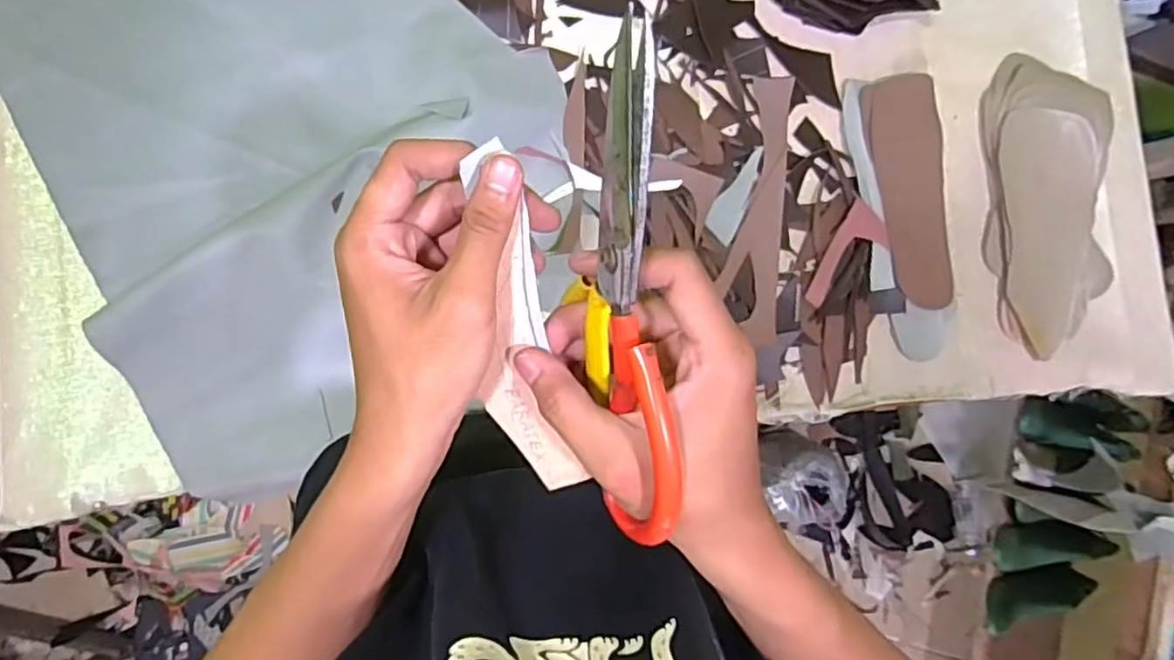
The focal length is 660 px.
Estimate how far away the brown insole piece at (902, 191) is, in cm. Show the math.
Edge pixels: (898, 74), (926, 310)
Actual span ≈ 25.3 cm
Apparent span = sqrt((926 - 898)^2 + (310 - 74)^2) = 238 px
Distance = focal length * actual span / apparent span = 660 * 25.3 / 238 = 70.2 cm
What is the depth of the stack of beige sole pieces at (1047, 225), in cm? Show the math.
Edge pixels: (1041, 61), (1039, 361)
Actual span ≈ 32.4 cm
Apparent span = sqrt((1041 - 1039)^2 + (361 - 61)^2) = 300 px
Distance = focal length * actual span / apparent span = 660 * 32.4 / 300 = 71.3 cm
